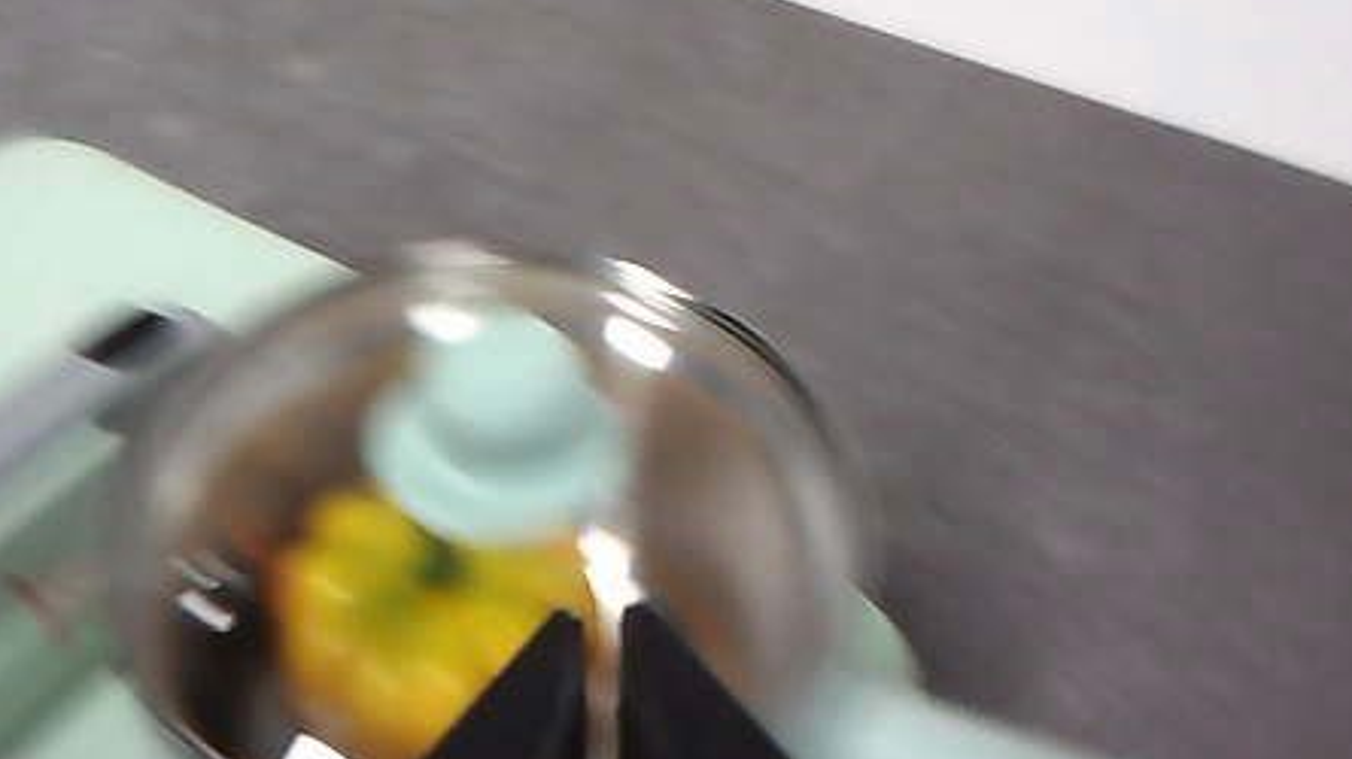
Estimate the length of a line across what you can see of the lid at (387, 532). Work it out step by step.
Actual span ≈ 15.4 cm
Edges: (112, 605), (818, 420)
Span in pixels = √((818 − 112)² + (605 − 420)²) = 730 px
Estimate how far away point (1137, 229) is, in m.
0.60
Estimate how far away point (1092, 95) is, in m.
0.69
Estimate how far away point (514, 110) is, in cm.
65.2
